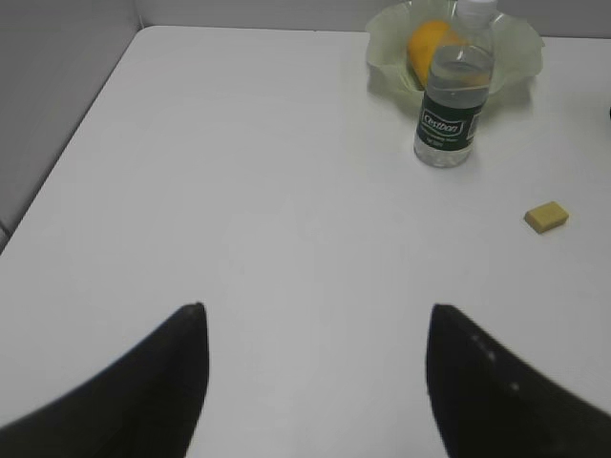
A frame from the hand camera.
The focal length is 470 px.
If the yellow eraser were removed, would the number of items to the right of the gripper, from the camera's view, go down?
(A) no
(B) yes
B
Left or right: which direction should I push the yellow eraser to close its gap with the photo's centre line?
(A) right
(B) left
B
Is the gripper's left side, from the camera's view, the side facing the bottle at [463, 59]?
(A) no
(B) yes
A
If the camera pans steadily, which direction, right or left, makes the bottle at [463, 59] drop out of view soonest?
(A) right
(B) left
B
